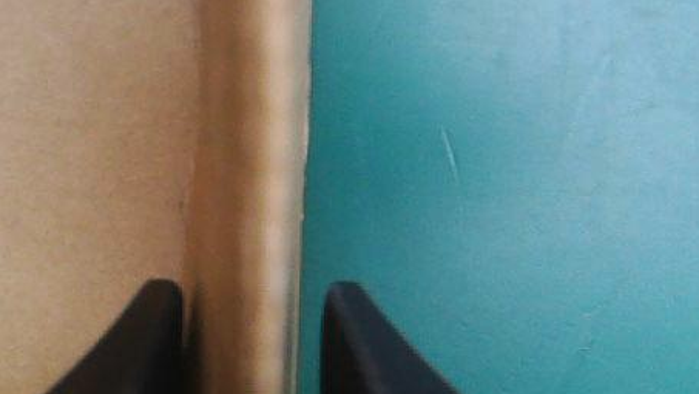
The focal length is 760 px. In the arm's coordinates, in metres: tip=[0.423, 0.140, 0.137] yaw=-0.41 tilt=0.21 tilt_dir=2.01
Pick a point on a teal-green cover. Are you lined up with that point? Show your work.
Teal-green cover: pixel (523, 110)
Where the gripper would land: (284, 231)
Gap right in the image ≈ 0.048 m
Gap up in the image ≈ 0.030 m
Image right, in the arm's axes = (cos(yaw), sin(yaw)) = (cos(-0.41), sin(-0.41)) = (0.917, -0.399)
Image up, in the arm's axes = (-sin(yaw), cos(yaw)) = (0.399, 0.917)
Move = gap right · image right + gap up · image up = 0.048 · (0.917, -0.399) + 0.030 · (0.399, 0.917) = (0.056, 0.008) m
Target = tip + move = (0.423, 0.140) + (0.056, 0.008) = (0.479, 0.148) m
Distance to move = √(0.056² + 0.008²) = 0.057 m
Lined up (within 0.02 m)? 0.057 ≥ 0.02, so no
